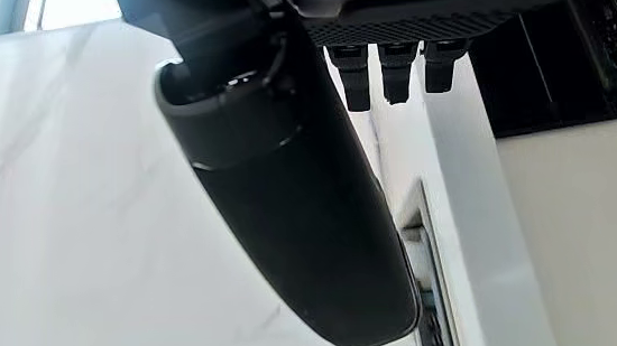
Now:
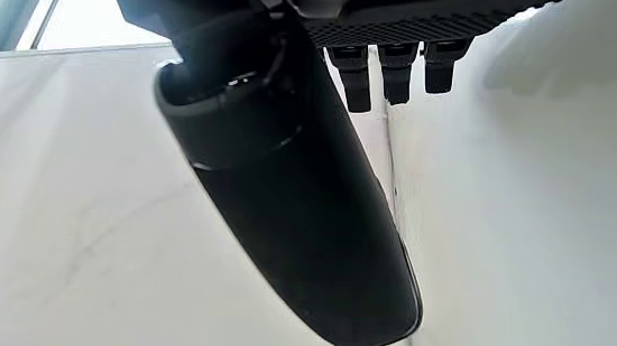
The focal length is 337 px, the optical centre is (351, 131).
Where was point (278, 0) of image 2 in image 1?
on the gripper
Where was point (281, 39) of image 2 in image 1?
on the gripper
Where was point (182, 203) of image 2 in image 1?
hidden
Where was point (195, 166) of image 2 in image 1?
on the gripper
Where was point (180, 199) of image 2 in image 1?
hidden
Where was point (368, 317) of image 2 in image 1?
on the gripper
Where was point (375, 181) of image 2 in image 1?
on the gripper
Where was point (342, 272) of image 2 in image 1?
on the gripper
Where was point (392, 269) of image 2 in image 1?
on the gripper
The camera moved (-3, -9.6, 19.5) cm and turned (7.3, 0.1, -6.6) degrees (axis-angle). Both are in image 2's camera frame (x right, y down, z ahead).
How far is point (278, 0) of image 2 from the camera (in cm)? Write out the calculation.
In image 1: it moves with the camera, so can't triangulate
Depth ≈ 5.5 cm
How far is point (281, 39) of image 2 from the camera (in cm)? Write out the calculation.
In image 1: it moves with the camera, so can't triangulate
Depth ≈ 5.8 cm
